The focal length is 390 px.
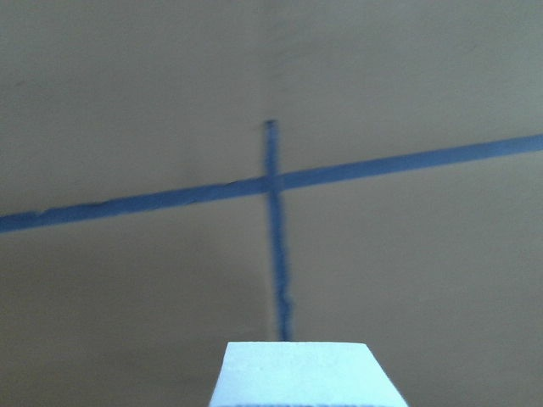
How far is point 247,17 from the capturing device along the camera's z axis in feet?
0.769

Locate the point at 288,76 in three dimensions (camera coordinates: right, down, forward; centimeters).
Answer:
(1.0, -7.6, 23.3)

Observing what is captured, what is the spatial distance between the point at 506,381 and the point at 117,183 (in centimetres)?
25.1

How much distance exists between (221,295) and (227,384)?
0.098 m

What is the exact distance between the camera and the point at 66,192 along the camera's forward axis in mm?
221

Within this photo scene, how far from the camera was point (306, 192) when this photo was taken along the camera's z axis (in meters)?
0.228

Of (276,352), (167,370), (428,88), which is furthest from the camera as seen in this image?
(428,88)

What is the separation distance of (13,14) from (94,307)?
17.6 cm

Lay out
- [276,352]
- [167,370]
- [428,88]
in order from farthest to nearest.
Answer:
[428,88] > [167,370] > [276,352]

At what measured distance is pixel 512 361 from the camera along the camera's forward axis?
0.753 feet

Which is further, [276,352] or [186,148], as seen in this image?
[186,148]

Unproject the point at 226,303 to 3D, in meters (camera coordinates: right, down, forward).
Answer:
(-0.026, 0.055, 0.220)

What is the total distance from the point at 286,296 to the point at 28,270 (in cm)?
14.3

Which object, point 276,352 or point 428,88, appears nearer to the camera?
point 276,352

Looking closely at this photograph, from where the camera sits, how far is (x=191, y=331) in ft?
0.717

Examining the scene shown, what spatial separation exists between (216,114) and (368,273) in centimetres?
12.7

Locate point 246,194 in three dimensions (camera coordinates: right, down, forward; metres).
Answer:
(-0.015, -0.006, 0.226)

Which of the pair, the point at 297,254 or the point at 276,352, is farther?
the point at 297,254

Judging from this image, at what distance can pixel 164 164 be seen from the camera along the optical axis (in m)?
0.225

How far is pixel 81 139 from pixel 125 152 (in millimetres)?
26

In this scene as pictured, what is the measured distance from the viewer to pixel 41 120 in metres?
0.224

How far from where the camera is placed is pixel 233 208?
22.5cm

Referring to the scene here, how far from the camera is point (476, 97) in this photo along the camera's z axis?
238mm
